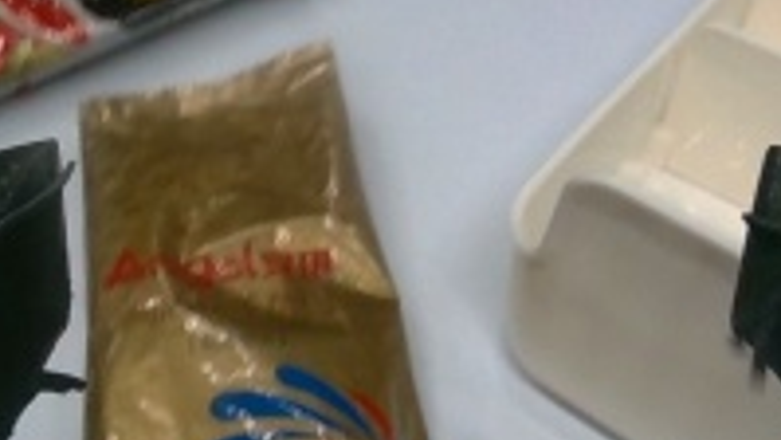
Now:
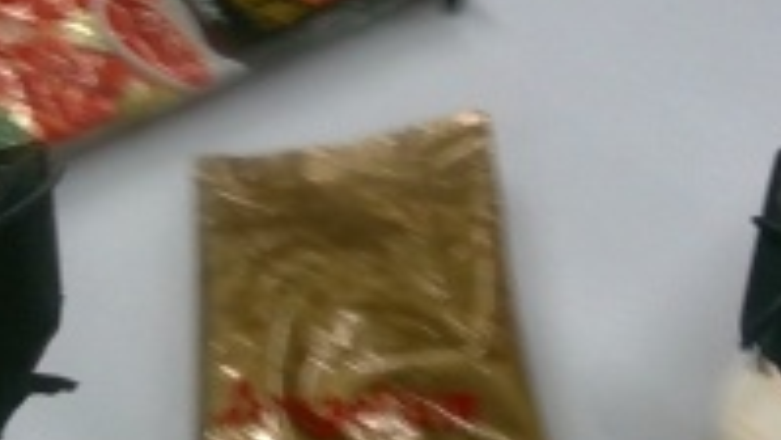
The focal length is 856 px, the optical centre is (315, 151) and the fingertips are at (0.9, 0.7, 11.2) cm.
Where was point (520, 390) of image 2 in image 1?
[366, 244]
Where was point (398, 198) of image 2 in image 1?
[258, 118]
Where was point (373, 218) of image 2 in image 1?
[236, 133]
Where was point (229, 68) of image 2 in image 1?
[105, 30]
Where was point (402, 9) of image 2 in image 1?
out of view
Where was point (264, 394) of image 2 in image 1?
[145, 257]
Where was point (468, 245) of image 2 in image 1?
[318, 140]
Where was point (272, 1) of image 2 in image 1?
out of view
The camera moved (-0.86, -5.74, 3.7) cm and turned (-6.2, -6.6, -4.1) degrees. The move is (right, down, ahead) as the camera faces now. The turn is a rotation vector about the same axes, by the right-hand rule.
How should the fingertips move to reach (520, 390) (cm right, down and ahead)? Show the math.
Same point in image 1: (366, 244)
Lens distortion: small
With the camera's turn undone = (366, 244) rotated by (6.2, 6.6, 4.1) degrees = (462, 159)
Disparity in y = 159 − 390 = -231 px
Pixels from centre = 159 − 151 = 8 px
Depth = (focal length × move down − pixels from centre × move ahead) / disparity = (856 × (-5.74) − 8 × 3.7) / (-231) = (-4913.44 − 29.6) / (-231) = -4943.04 / (-231) = 21.4 cm
Right of the camera = (x − centre x) × depth / focal length = (520 − 315) × 21.4 / 856 = 5.1 cm
Down from the camera = (y − centre y) × depth / focal length = (390 − 151) × 21.4 / 856 = 6.0 cm
From the fingertips = (right, down, depth) − fingertips = (5.1, 6.0, 21.4) − (0.9, 0.7, 11.2) = (4.2, 5.3, 10.2) cm
Is that point where the fingertips would close? no
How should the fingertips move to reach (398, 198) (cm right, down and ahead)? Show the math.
Same point in image 1: (258, 118)
Lens distortion: small
With the camera's turn undone = (258, 118) rotated by (6.2, 6.6, 4.1) degrees = (363, 24)
Disparity in y = 24 − 198 = -174 px
Pixels from centre = 24 − 151 = -127 px
Depth = (focal length × move down − pixels from centre × move ahead) / disparity = (856 × (-5.74) − (-127) × 3.7) / (-174) = (-4913.44 − (-469.9)) / (-174) = -4443.54 / (-174) = 25.5 cm
Right of the camera = (x − centre x) × depth / focal length = (398 − 315) × 25.5 / 856 = 2.5 cm
Down from the camera = (y − centre y) × depth / focal length = (198 − 151) × 25.5 / 856 = 1.4 cm
From the fingertips = (right, down, depth) − fingertips = (2.5, 1.4, 25.5) − (0.9, 0.7, 11.2) = (1.6, 0.7, 14.3) cm
Is that point where the fingertips would close? no
